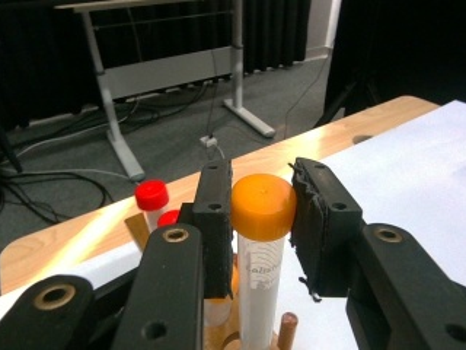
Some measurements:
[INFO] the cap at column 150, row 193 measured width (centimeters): 2.0
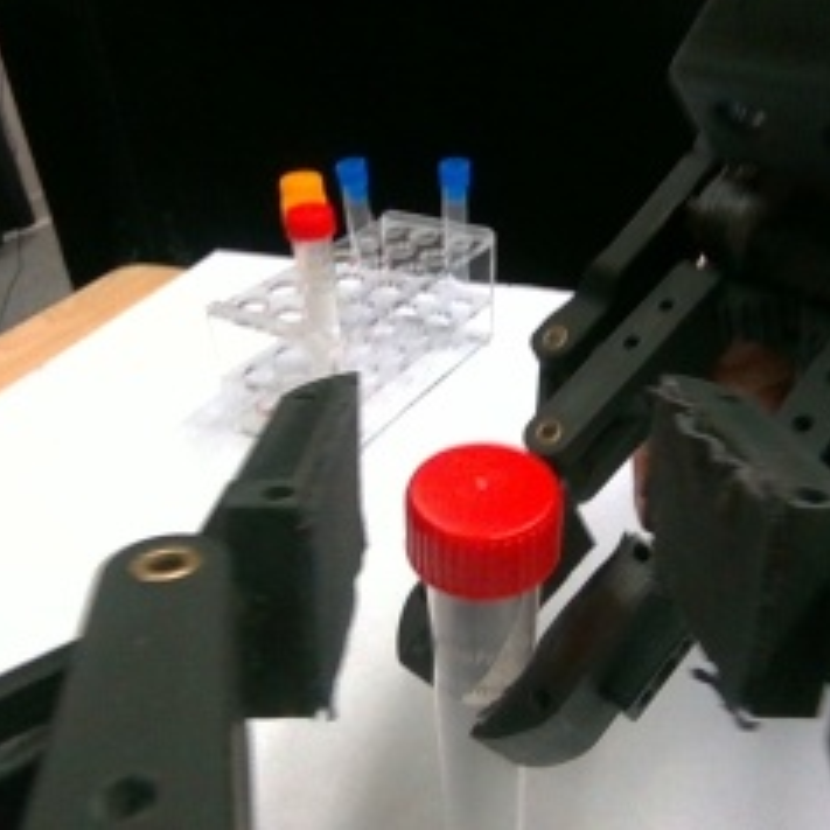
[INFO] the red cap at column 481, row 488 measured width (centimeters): 2.0
